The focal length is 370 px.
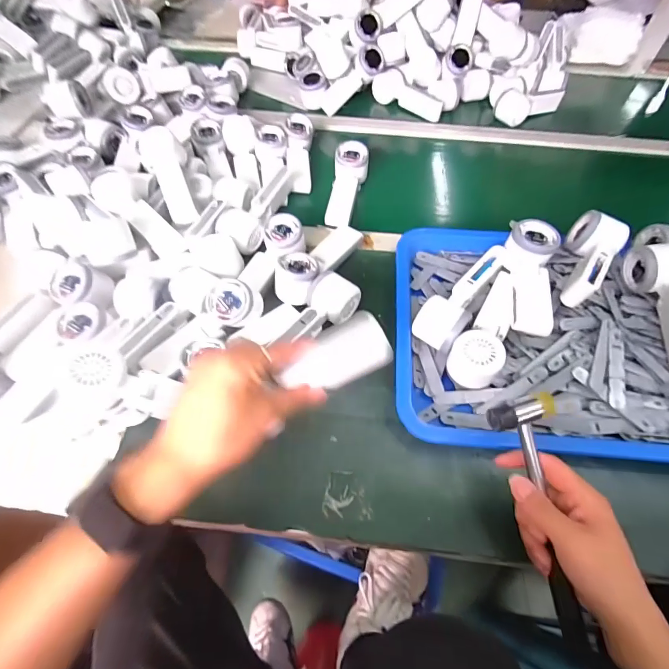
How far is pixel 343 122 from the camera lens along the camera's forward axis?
800mm

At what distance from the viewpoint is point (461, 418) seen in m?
0.431

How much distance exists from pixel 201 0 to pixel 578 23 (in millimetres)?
1197

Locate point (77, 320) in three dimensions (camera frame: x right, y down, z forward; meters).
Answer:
(-0.316, -0.017, 0.457)

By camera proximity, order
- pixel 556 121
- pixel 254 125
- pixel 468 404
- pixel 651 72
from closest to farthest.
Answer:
pixel 468 404 < pixel 254 125 < pixel 651 72 < pixel 556 121

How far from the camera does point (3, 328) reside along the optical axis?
467mm

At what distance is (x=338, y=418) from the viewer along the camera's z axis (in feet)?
1.448

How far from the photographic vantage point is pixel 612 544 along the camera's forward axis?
0.302 m

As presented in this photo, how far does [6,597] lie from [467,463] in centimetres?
40.0

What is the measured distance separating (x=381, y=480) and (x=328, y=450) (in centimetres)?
6.7

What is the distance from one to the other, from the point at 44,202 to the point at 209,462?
1.816 ft

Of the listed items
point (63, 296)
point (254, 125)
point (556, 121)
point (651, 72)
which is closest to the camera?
point (63, 296)

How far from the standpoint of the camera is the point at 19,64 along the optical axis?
79.3cm

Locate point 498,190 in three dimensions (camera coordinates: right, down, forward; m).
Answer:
(0.689, -0.607, 1.562)

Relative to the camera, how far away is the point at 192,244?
53.9 cm

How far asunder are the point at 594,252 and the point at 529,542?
1.166ft

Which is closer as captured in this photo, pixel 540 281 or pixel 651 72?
pixel 540 281

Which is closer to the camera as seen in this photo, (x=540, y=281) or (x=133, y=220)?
(x=540, y=281)

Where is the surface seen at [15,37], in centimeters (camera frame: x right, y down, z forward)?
(-67.8, -63.1, 79.1)

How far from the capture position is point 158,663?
449mm

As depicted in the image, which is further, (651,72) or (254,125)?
(651,72)

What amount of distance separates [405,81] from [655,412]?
32.24 inches

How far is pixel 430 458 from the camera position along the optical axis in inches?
16.55
